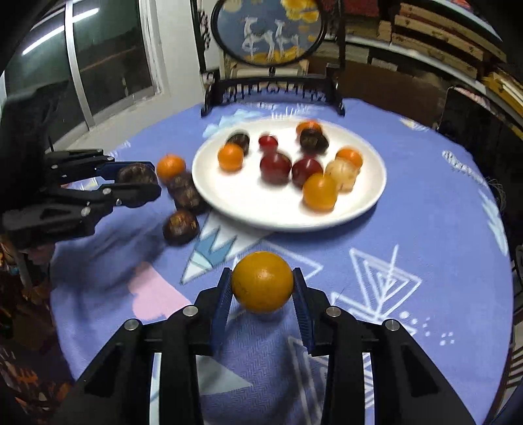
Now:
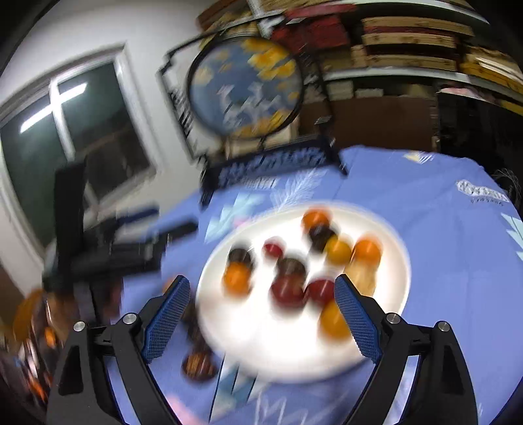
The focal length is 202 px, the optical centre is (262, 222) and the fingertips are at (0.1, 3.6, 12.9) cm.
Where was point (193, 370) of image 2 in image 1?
[176, 223]
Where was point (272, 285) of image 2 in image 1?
[263, 158]
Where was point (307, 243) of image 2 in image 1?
[298, 145]
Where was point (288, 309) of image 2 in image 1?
[273, 183]
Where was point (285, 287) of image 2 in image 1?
[276, 157]
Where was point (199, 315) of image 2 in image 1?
[190, 180]
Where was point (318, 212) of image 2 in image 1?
[313, 122]
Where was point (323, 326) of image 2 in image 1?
[306, 194]
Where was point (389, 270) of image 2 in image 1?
[367, 175]
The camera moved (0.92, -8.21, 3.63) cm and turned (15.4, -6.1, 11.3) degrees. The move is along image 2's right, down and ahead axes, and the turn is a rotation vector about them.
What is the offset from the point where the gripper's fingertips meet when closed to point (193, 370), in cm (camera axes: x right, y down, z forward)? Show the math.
In image 1: (176, 223)
Lens distortion: too large to triangulate
Depth: about 15.5 cm
Right of the camera: about -7.0 cm
Down from the camera: about 15.0 cm
From the fingertips = (right, down, depth) - fingertips = (-7.0, 15.0, 15.5) - (0.1, 3.6, 12.9) = (-7.1, 11.4, 2.6) cm
Between the fingers? no
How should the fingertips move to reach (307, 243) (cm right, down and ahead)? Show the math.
In image 1: (298, 145)
Lens distortion: too large to triangulate
Depth: about 28.9 cm
Right of the camera = (x - centre x) * depth / focal length = (307 - 262) * 28.9 / 202 = 6.4 cm
Down from the camera = (y - centre y) * depth / focal length = (243 - 222) * 28.9 / 202 = 3.0 cm
From the fingertips = (right, down, depth) - fingertips = (6.4, 3.0, 28.9) - (0.1, 3.6, 12.9) = (6.3, -0.6, 16.0) cm
Between the fingers? no
